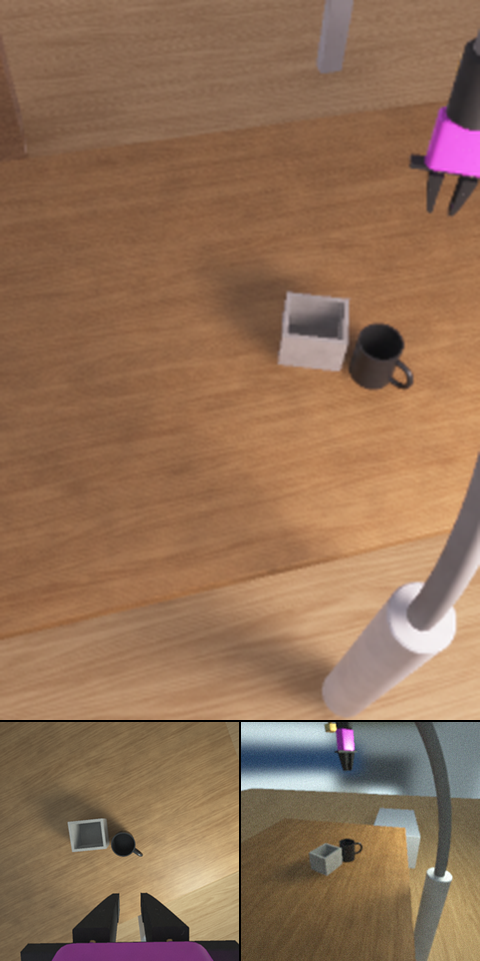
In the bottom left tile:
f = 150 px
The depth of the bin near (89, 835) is 493 mm.
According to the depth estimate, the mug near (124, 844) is 490 mm from the camera.
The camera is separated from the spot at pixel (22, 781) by 483 mm.
